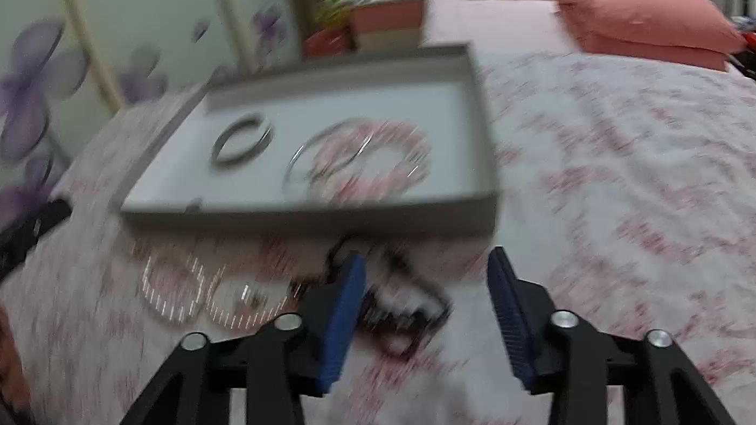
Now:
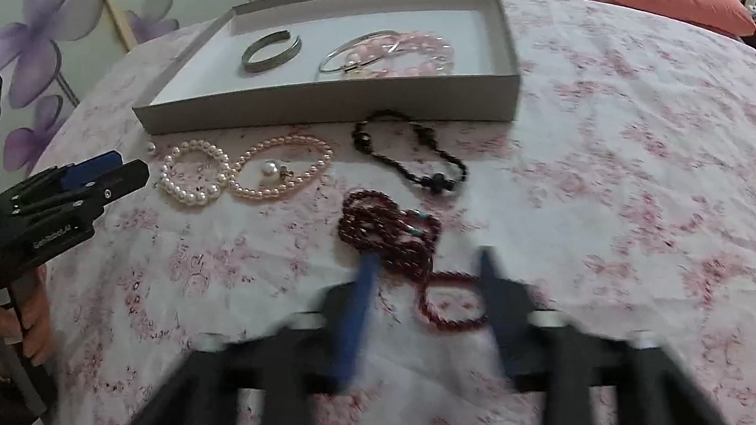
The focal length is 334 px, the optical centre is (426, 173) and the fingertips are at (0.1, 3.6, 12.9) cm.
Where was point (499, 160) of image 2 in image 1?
[479, 284]
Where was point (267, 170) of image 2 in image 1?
[241, 293]
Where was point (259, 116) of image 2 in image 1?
[232, 225]
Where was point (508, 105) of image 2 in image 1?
[488, 222]
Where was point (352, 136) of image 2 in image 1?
[323, 265]
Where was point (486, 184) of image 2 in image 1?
[465, 316]
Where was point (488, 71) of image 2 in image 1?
[465, 180]
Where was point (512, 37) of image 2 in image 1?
[491, 126]
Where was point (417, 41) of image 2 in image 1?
[392, 133]
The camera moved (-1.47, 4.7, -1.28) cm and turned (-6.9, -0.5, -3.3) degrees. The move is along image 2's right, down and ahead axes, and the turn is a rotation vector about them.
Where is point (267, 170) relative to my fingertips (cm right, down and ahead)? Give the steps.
Match in image 1: (241, 293)
Lens distortion: too large to triangulate
Depth ≈ 18.0 cm
Right of the camera ≈ -9.4 cm
Down from the camera ≈ -0.2 cm
From the fingertips = (right, down, depth) − fingertips = (-9.4, -0.2, 18.0) − (0.1, 3.6, 12.9) = (-9.5, -3.8, 5.1) cm
If I closed now, would that point be between the fingertips? no
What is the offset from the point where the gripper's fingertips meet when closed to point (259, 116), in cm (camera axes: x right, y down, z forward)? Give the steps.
Match in image 1: (232, 225)
Lens distortion: too large to triangulate
Depth ≈ 21.1 cm
Right of the camera ≈ -11.8 cm
Down from the camera ≈ -4.0 cm
From the fingertips = (right, down, depth) − fingertips = (-11.8, -4.0, 21.1) − (0.1, 3.6, 12.9) = (-11.9, -7.6, 8.2) cm
If I closed now, would that point be between the fingertips? no
